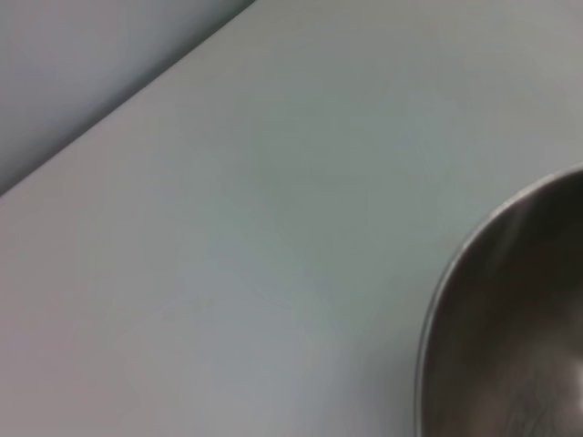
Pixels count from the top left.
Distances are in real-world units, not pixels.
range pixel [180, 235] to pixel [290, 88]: 130 millimeters
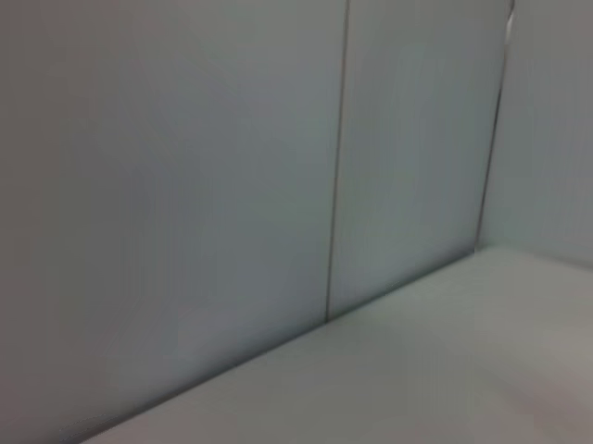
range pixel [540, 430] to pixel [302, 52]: 397 millimeters
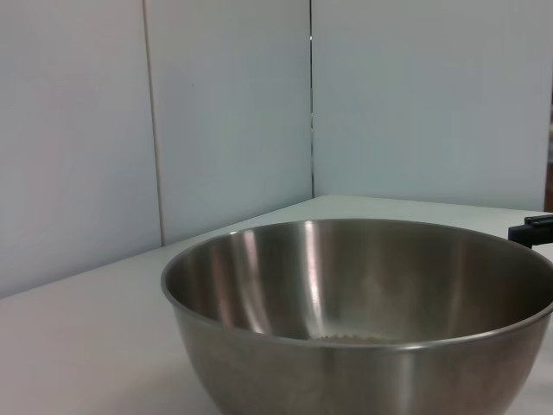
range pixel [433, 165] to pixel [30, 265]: 617 millimeters
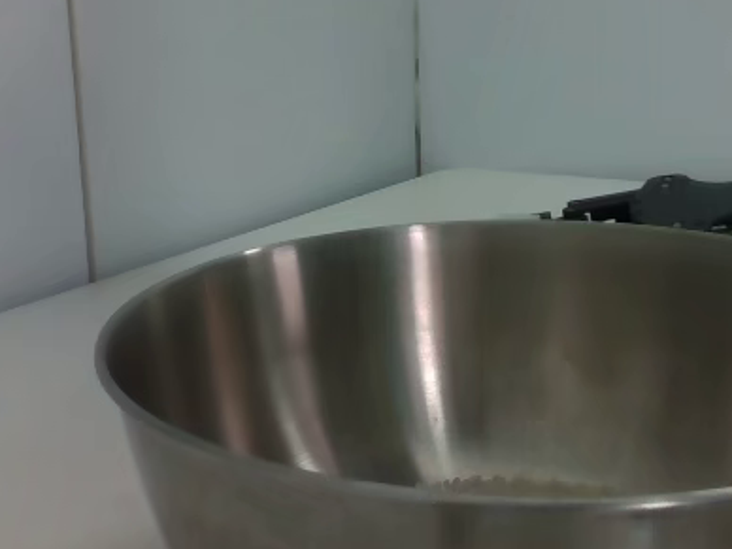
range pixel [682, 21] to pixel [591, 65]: 75 millimeters
